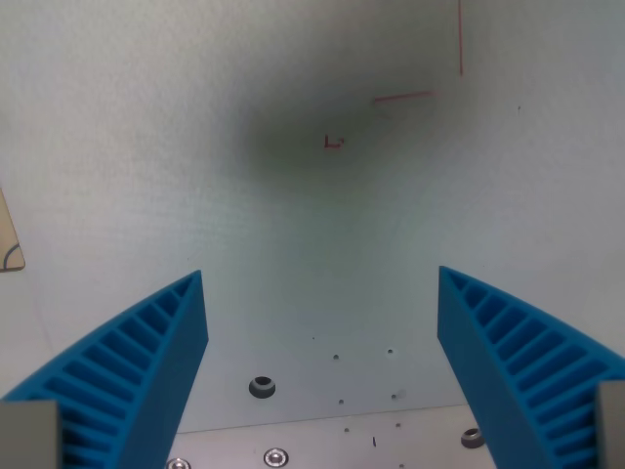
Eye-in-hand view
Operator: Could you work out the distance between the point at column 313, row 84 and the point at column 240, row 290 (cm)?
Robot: 11.0 cm
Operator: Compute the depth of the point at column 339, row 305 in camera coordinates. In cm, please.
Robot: 30.6 cm
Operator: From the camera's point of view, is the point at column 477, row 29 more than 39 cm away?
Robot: no
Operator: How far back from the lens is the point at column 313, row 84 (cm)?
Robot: 25.7 cm
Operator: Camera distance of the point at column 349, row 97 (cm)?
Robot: 25.9 cm
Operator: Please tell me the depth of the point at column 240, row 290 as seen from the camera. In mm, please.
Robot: 300 mm
